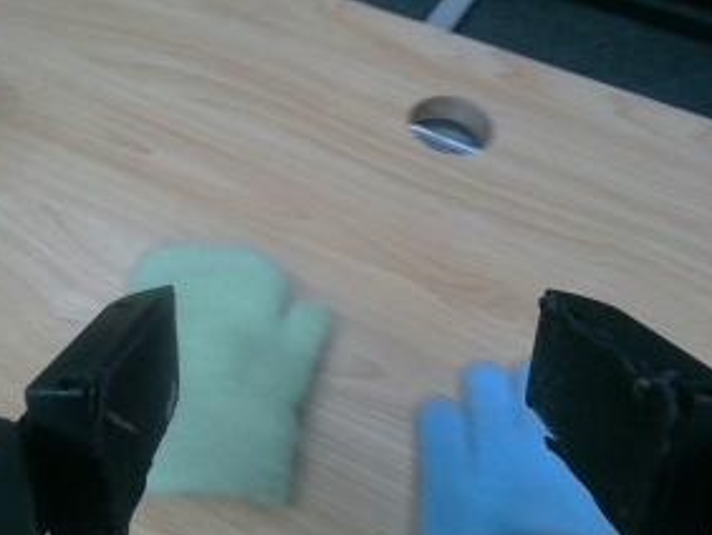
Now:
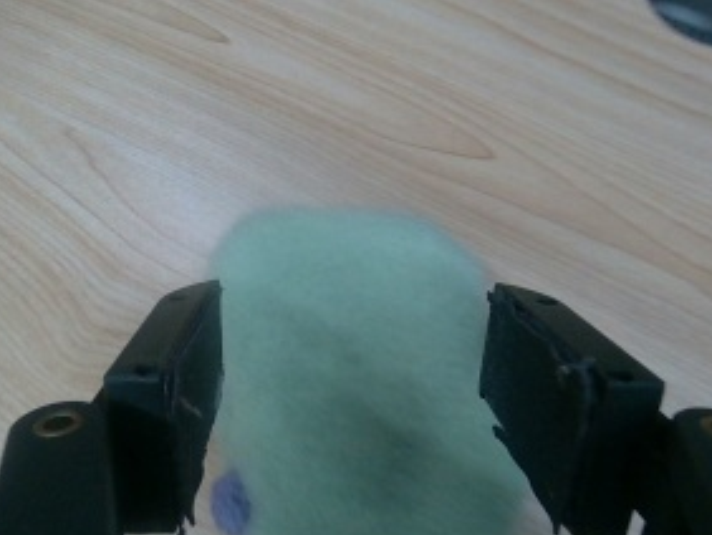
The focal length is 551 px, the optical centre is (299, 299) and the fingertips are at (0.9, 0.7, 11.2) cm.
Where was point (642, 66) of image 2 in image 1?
[403, 164]
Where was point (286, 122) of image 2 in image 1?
[183, 199]
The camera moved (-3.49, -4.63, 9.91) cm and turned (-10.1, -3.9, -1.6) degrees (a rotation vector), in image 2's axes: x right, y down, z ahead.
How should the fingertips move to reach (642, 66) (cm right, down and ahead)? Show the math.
In image 1: (403, 164)
Lens distortion: small
Without the rotation = (403, 164) rotated by (10.1, 3.9, 1.6) degrees = (456, 56)
Parallax in x = 456 − 642 = -186 px
Pixels from centre = 456 − 299 = 157 px
Depth = (focal length × move right − pixels from centre × move ahead) ÷ parallax = (551 × (-3.49) − 157 × 9.91) ÷ (-186) = (-1922.99 − 1555.87) ÷ (-186) = -3478.86 ÷ (-186) = 18.7 cm
Right of the camera ≈ 11.8 cm
Down from the camera ≈ -8.0 cm
Offset = (right, down, depth) − fingertips = (11.8, -8.0, 18.7) − (0.9, 0.7, 11.2) = (10.9, -8.7, 7.5) cm
Is that point where the fingertips would close? no
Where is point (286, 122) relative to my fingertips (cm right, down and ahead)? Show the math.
In image 1: (183, 199)
Lens distortion: small
Without the rotation = (183, 199) rotated by (10.1, 3.9, 1.6) degrees = (221, 93)
Parallax in x = 221 − 286 = -65 px
Pixels from centre = 221 − 299 = -78 px
Depth = (focal length × move right − pixels from centre × move ahead) ÷ parallax = (551 × (-3.49) − (-78) × 9.91) ÷ (-65) = (-1922.99 − (-772.98)) ÷ (-65) = -1150.01 ÷ (-65) = 17.7 cm
Right of the camera = (x − centre x) × depth ÷ focal length = (286 − 299) × 17.7 ÷ 551 = -0.4 cm
Down from the camera = (y − centre y) × depth ÷ focal length = (122 − 299) × 17.7 ÷ 551 = -5.7 cm
Offset = (right, down, depth) − fingertips = (-0.4, -5.7, 17.7) − (0.9, 0.7, 11.2) = (-1.3, -6.4, 6.5) cm
Is that point where the fingertips would close? no
